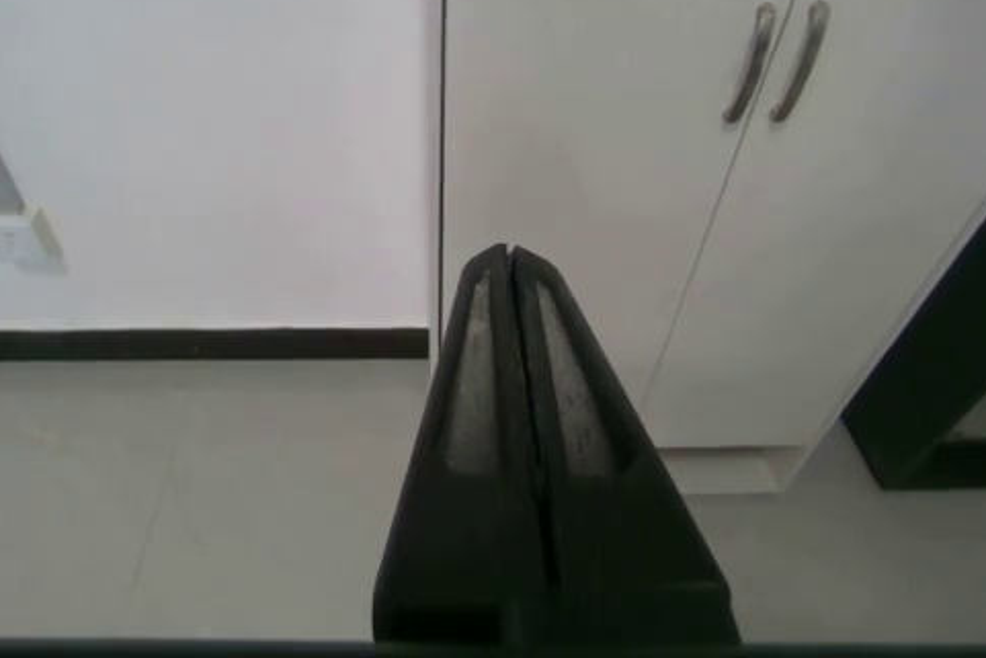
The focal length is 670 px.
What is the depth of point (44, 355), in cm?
122.7
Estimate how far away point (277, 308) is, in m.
1.171
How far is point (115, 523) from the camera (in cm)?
104.1
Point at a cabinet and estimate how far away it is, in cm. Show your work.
Pixel: (663, 165)
Edges: (442, 204), (983, 210)
Span in the image = √((983 - 442)² + (210 - 204)²) = 541 px
Physical span ≈ 55.2 cm
Distance from the camera = focal length × physical span / span in the image = 670 × 55.2 / 541 = 68.4 cm
